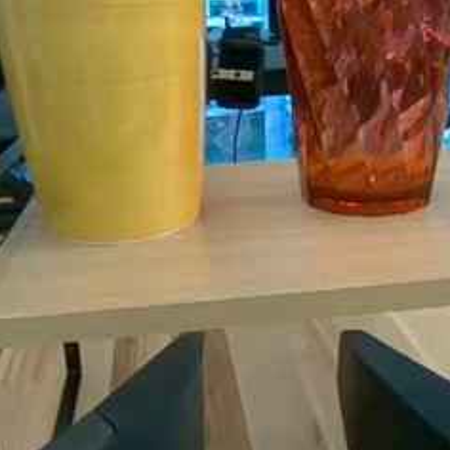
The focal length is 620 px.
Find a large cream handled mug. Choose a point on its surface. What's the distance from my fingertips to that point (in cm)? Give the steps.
Where the fingertips would meet: pixel (280, 355), depth ≈ 10.9 cm
Large cream handled mug: pixel (98, 8), depth ≈ 22.9 cm
Forward = object depth - fingertip depth = 22.9 - 10.9 = 12.0 cm
Right of the fingertips ≈ -5.6 cm
Down from the fingertips ≈ -10.8 cm
Straight-line distance = √(forward² + right² + down²) = √(12.0² + (-5.6)² + (-10.8)²) = 17.1 cm
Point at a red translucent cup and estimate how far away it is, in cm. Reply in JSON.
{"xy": [372, 2], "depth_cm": 25.8}
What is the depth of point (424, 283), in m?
0.225
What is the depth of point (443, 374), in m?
0.430
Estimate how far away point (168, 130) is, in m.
0.262
